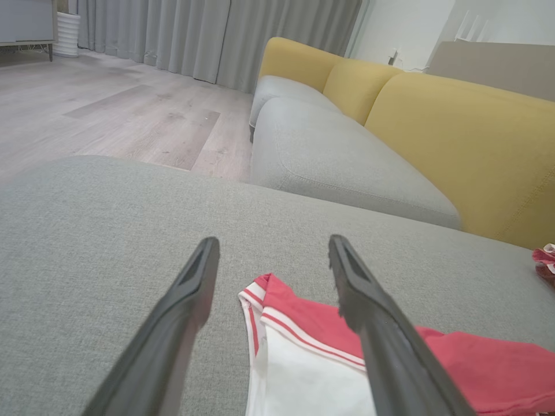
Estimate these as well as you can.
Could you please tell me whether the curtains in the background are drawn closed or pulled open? The curtains are drawn closed.
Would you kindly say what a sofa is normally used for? A sofa is normally used for sitting or lounging on.
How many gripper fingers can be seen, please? Two gripper fingers
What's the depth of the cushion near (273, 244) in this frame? Roughly 329 millimetres.
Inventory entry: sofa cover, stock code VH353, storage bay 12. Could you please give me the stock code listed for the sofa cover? VH353
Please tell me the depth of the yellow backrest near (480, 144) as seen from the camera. Roughly 857 millimetres.
